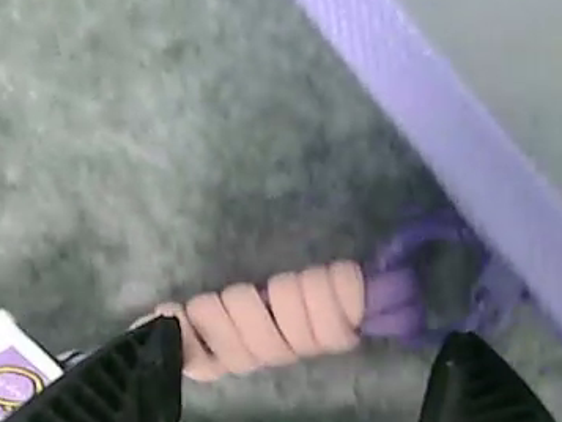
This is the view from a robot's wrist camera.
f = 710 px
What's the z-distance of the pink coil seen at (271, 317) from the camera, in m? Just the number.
0.123

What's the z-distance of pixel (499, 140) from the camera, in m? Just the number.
0.115

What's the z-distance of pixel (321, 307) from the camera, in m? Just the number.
0.122

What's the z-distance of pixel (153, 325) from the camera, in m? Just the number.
0.124

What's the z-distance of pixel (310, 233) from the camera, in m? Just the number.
0.121

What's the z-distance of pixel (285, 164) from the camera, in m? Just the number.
0.120

